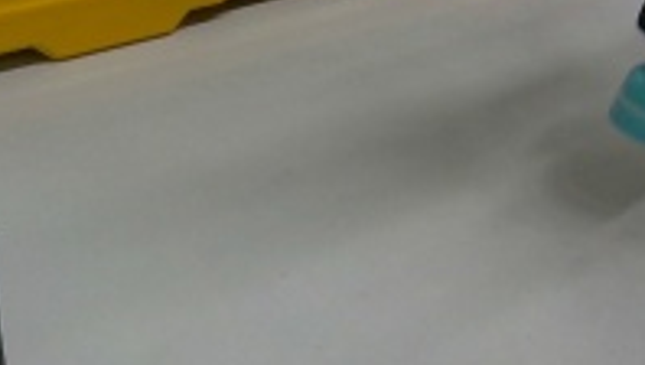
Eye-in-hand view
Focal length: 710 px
camera range gap the surface at (63, 17) over the surface at (288, 307): 70 mm.
the surface at (581, 180) z distance from camera: 246 mm.
less depth (the surface at (79, 148) vs the surface at (376, 47)): The surface at (79, 148).
range to the surface at (425, 53): 302 mm.
